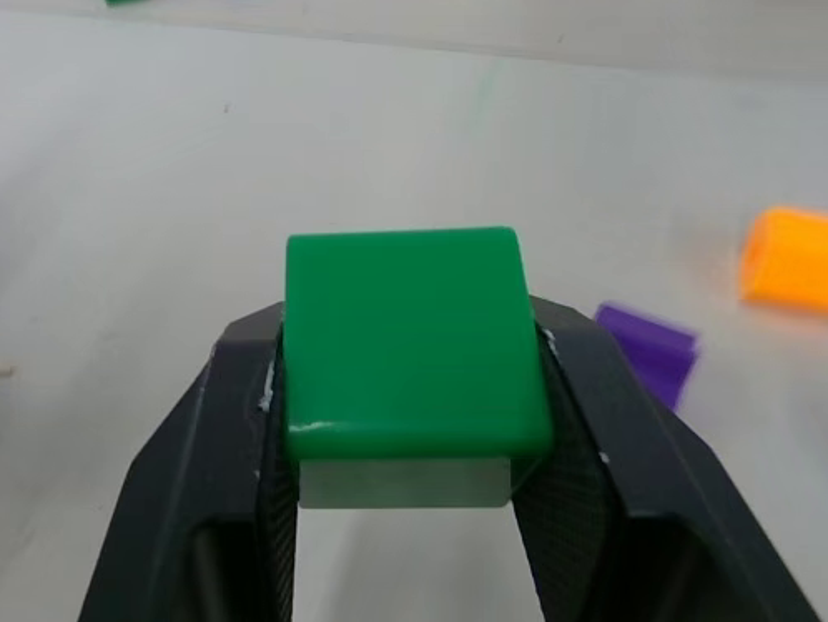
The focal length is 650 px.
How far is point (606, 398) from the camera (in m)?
0.06
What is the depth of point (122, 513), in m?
0.06
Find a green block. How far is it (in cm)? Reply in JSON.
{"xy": [409, 338], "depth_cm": 7.4}
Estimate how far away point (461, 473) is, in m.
0.07
